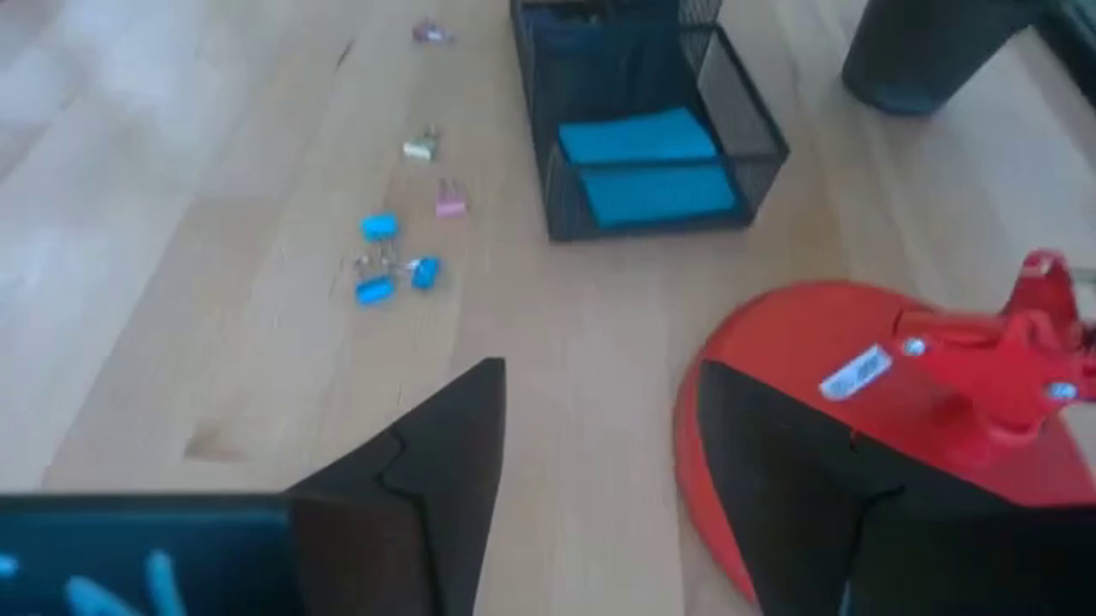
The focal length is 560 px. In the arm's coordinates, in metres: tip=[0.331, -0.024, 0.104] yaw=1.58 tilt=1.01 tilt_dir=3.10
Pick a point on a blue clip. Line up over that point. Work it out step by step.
Blue clip: at (374, 290)
Spot straight below the gripper: (549, 550)
Offset right in the image ≈ -0.079 m
Offset up in the image ≈ 0.106 m
Image right, in the arm's axes = (cos(yaw), sin(yaw)) = (cos(1.58), sin(1.58)) = (-0.009, 1.000)
Image up, in the arm's axes = (-sin(yaw), cos(yaw)) = (-1.000, -0.009)
Move = offset right * image right + offset up * image up = -0.079 * (-0.009, 1.000) + 0.106 * (-1.000, -0.009) = (-0.105, -0.080) m
New position = tip + move = (0.331, -0.024) + (-0.105, -0.080) = (0.226, -0.104) m
Distance to move = sqrt((-0.105)^2 + (-0.080)^2) = 0.132 m
Already lined up (within 0.02 m)? 0.132 >= 0.02, so no
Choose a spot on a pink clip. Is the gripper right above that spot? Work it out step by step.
Pink clip: at (451, 195)
Spot straight below the gripper: (549, 550)
Offset right in the image ≈ -0.050 m
Offset up in the image ≈ 0.166 m
Image right, in the arm's axes = (cos(yaw), sin(yaw)) = (cos(1.58), sin(1.58)) = (-0.009, 1.000)
Image up, in the arm's axes = (-sin(yaw), cos(yaw)) = (-1.000, -0.009)
Move = offset right * image right + offset up * image up = -0.050 * (-0.009, 1.000) + 0.166 * (-1.000, -0.009) = (-0.166, -0.051) m
New position = tip + move = (0.331, -0.024) + (-0.166, -0.051) = (0.165, -0.075) m
Distance to move = sqrt((-0.166)^2 + (-0.051)^2) = 0.174 m
Lined up (within 0.02 m)? 0.174 >= 0.02, so no
